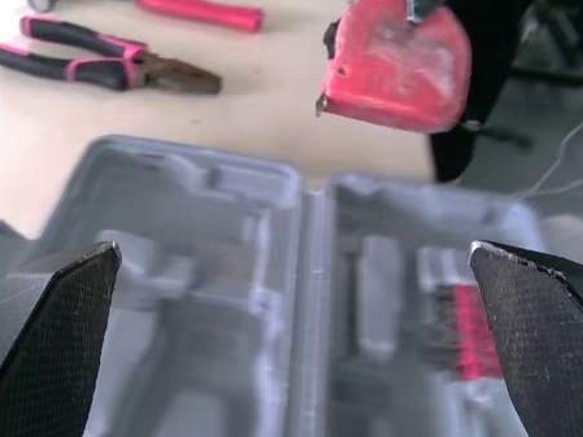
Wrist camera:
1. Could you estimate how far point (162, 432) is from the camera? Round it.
19 centimeters
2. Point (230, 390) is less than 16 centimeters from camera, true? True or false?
false
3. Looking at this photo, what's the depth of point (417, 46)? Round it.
22 centimeters
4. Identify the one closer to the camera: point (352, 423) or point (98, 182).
point (352, 423)
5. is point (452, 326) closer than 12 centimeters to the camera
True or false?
false
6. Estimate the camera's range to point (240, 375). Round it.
22 centimeters
